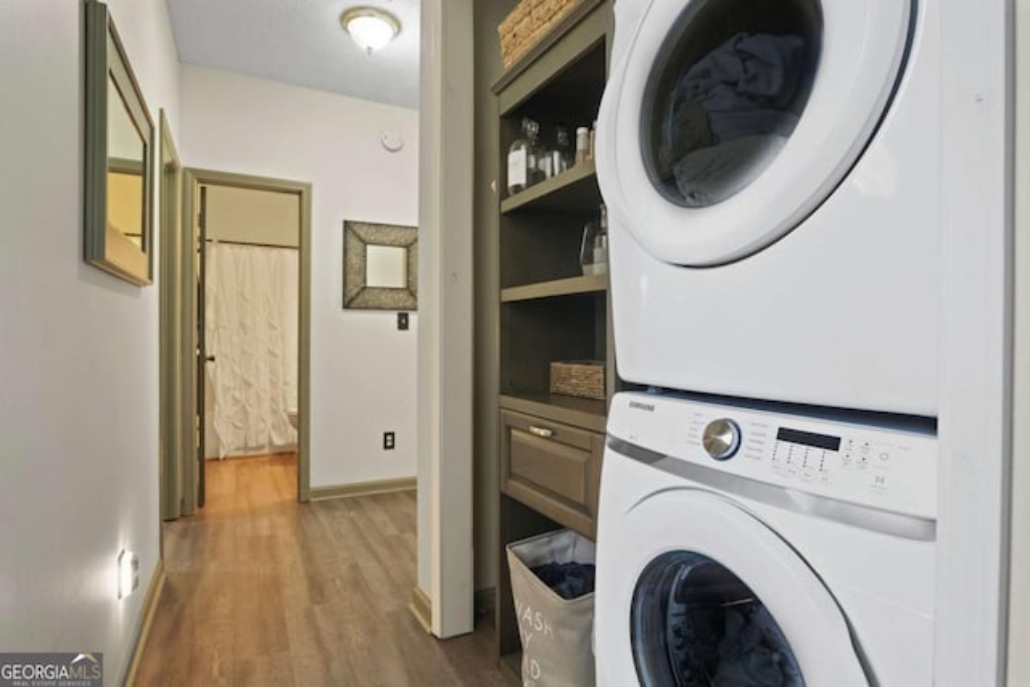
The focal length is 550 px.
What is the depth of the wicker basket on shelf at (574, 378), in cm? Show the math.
Endpoints: (549, 380), (606, 380)
Real span: about 16.5 cm
Span in pixels = 606 - 549 = 57 px
Distance from the camera = focal length * real span / span in pixels = 550 * 16.5 / 57 = 159.2 cm
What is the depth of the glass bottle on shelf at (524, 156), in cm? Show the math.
Endpoints: (521, 118), (525, 188)
Real span: about 21.1 cm
Span in pixels = sqrt((525 - 521)^2 + (188 - 118)^2) = 70 px
Distance from the camera = focal length * real span / span in pixels = 550 * 21.1 / 70 = 165.8 cm
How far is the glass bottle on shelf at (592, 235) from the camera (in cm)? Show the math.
Endpoints: (600, 204), (599, 275)
Real span: about 19.3 cm
Span in pixels = sqrt((600 - 599)^2 + (275 - 204)^2) = 71 px
Distance from the camera = focal length * real span / span in pixels = 550 * 19.3 / 71 = 149.5 cm
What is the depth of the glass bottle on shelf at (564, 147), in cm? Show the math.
Endpoints: (561, 125), (563, 172)
Real span: about 15.1 cm
Span in pixels = sqrt((563 - 561)^2 + (172 - 125)^2) = 47 px
Distance from the camera = focal length * real span / span in pixels = 550 * 15.1 / 47 = 176.7 cm
